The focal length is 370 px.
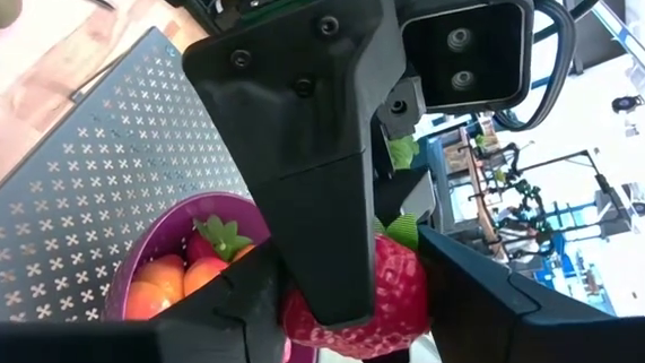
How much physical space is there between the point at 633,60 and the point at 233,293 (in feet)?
16.934

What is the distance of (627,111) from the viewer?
12.302ft

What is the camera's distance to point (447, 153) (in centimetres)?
409.8

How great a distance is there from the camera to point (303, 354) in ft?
0.853

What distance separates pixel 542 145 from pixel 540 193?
600mm

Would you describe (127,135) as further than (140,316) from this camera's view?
Yes

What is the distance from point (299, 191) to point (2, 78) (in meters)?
0.390

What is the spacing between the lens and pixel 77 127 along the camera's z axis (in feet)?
0.781

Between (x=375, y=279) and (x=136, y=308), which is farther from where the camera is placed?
(x=136, y=308)

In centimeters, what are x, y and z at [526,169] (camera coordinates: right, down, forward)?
(229.6, -13.9, 406.8)

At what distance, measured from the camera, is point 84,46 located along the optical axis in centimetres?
41.0

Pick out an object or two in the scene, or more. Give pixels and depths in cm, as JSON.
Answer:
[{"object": "purple bowl", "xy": [170, 238], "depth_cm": 23.3}]

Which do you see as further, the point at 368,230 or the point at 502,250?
the point at 502,250

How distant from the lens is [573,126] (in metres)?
3.988

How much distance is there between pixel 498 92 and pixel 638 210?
4.374 meters

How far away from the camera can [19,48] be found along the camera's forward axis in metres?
0.351

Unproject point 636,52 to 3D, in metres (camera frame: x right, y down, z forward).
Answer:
(3.265, -1.337, 3.730)

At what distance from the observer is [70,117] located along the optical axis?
23.6cm
